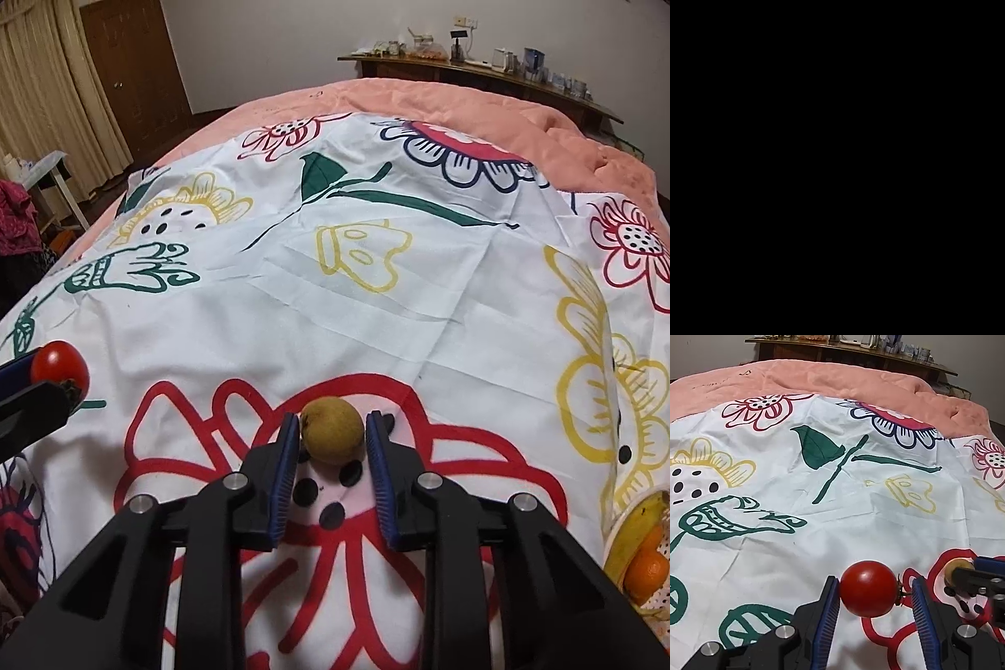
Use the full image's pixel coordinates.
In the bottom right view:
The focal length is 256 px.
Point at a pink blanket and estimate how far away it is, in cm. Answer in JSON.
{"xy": [802, 377], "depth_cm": 84.9}
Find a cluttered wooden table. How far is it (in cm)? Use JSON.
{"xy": [852, 350], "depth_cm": 184.5}
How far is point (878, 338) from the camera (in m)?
2.02
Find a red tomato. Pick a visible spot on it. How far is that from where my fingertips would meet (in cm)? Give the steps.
Where the fingertips would meet: at (873, 587), depth: about 13.1 cm
Red tomato: at (869, 589), depth: about 11.6 cm
Forward = object depth - fingertip depth = 11.6 - 13.1 = -1.5 cm
Right of the fingertips: about -0.2 cm
Down from the fingertips: about -0.3 cm
Total distance = sqrt(forward^2 + right^2 + down^2) = sqrt((-1.5)^2 + (-0.2)^2 + (-0.3)^2) = 1.5 cm
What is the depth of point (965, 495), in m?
0.31
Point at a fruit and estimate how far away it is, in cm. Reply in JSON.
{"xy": [949, 571], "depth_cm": 21.9}
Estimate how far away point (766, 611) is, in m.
0.13
